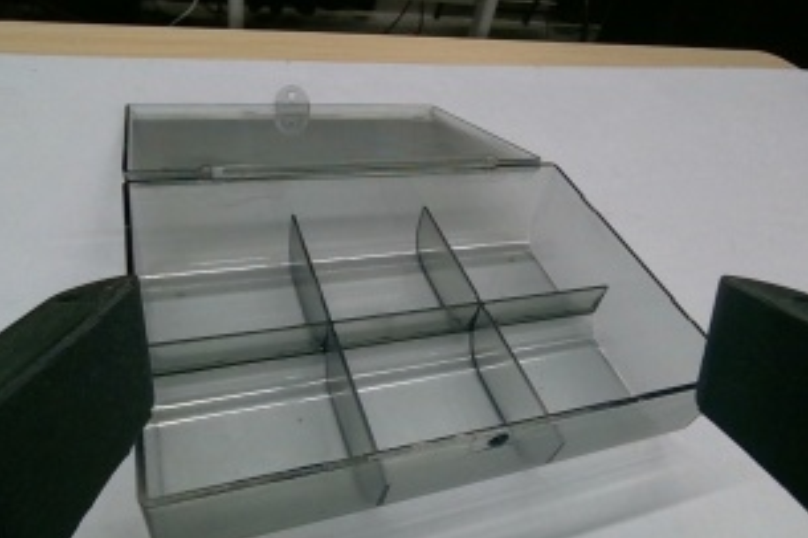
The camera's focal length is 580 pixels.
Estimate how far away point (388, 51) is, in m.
0.46
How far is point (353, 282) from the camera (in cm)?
24.7
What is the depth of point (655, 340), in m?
0.21
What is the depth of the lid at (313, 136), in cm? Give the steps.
Physical span ≈ 18.5 cm
Endpoints: (127, 143), (482, 131)
Span in pixels = √((482 − 127)² + (143 − 131)²) = 355 px
Distance from the camera = focal length × physical span / span in pixels = 580 × 18.5 / 355 = 30.2 cm
